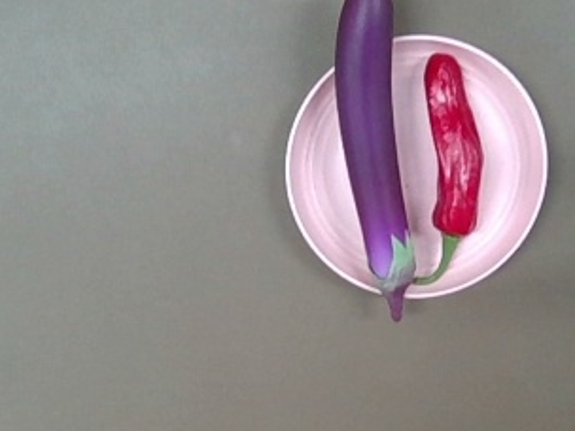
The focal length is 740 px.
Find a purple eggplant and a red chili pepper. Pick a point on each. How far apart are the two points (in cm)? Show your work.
Purple eggplant: at (365, 23), depth ≈ 49.4 cm
Red chili pepper: at (453, 125), depth ≈ 54.2 cm
Offset in the image plane ≈ 8.9 cm
Depth offset = 54.2 - 49.4 = 4.8 cm
Distance = sqrt(offset in the image plane^2 + depth offset^2) = sqrt(8.9^2 + 4.8^2) = 10.1 cm
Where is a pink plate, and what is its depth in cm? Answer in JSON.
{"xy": [507, 121], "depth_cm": 56.3}
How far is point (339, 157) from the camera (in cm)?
57.7
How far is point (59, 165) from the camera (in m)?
0.59
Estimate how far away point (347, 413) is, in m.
0.64
